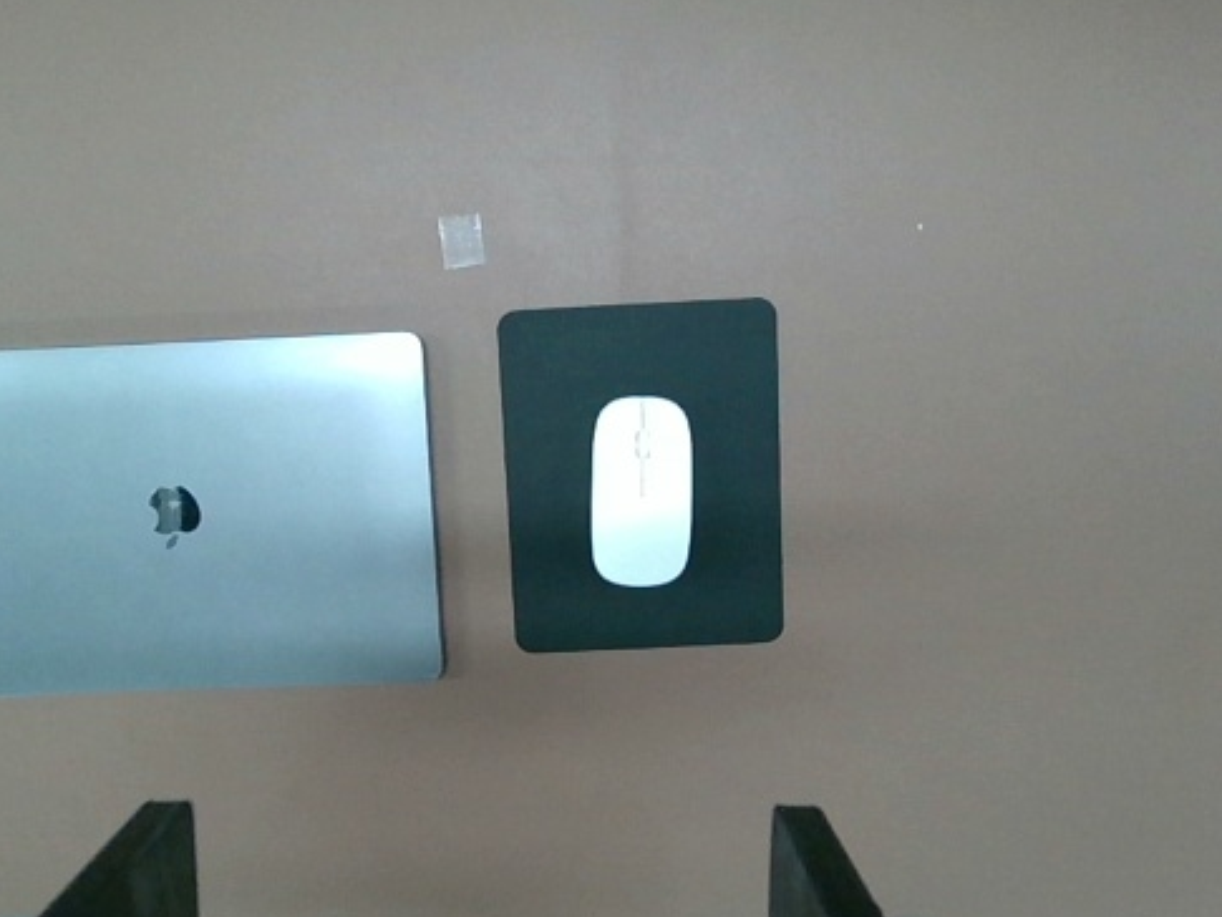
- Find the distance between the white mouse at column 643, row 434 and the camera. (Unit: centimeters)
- Roughly 58 cm
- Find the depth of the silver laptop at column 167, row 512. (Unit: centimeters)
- Roughly 59 cm
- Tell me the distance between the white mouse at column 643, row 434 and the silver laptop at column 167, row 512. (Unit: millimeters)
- Roughly 289 mm
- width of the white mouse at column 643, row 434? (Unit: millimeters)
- Roughly 59 mm
